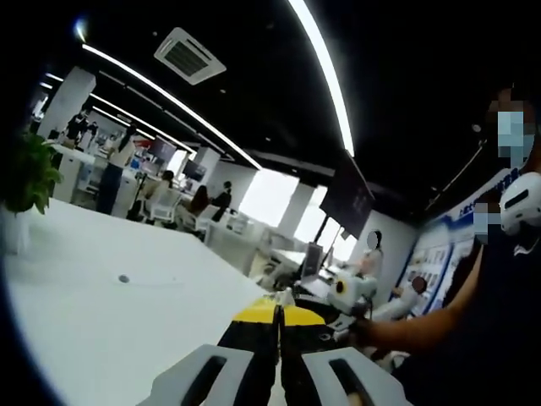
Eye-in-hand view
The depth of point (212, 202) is 3.47 m.
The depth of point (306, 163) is 4.51 m.
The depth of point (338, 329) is 0.25 m.
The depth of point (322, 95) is 2.06 m.
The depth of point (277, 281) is 2.38 m.
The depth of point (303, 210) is 5.27 m.
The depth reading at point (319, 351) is 0.06 m.
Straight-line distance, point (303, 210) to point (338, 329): 5.08 m.
